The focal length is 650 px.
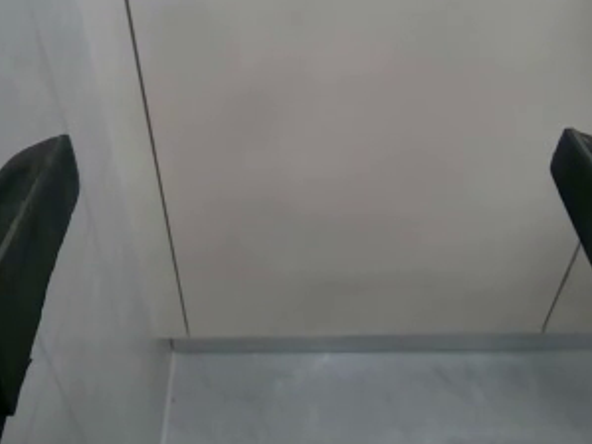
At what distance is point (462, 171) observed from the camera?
0.556 metres

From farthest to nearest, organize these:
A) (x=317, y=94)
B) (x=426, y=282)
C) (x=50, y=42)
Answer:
(x=426, y=282)
(x=317, y=94)
(x=50, y=42)

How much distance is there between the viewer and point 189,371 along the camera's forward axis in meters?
0.769

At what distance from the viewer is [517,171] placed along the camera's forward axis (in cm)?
55.9

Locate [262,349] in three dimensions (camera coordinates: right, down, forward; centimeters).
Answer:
(-4.0, 15.4, 78.9)

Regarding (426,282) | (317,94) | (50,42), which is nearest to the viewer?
(50,42)

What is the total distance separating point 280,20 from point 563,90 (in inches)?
9.02

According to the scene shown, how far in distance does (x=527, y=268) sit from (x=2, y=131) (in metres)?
0.524

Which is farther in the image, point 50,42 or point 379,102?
point 379,102

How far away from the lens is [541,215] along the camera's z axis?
60.0 cm

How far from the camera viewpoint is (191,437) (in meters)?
0.730

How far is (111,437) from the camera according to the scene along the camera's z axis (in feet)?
1.741

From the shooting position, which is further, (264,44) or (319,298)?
(319,298)

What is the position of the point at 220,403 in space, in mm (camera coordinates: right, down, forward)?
(-87, 209, 755)

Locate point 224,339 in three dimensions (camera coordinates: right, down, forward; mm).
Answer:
(-83, 138, 766)

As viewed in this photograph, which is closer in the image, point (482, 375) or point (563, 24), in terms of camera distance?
point (563, 24)

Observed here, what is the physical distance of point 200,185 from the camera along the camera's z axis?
0.551 meters

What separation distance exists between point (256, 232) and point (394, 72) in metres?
0.203

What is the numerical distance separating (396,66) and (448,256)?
230mm

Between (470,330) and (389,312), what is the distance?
10.3 cm

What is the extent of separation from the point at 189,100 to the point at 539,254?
1.236 feet

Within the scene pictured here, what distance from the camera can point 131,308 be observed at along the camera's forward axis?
59.7 centimetres

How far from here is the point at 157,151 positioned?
1.712ft
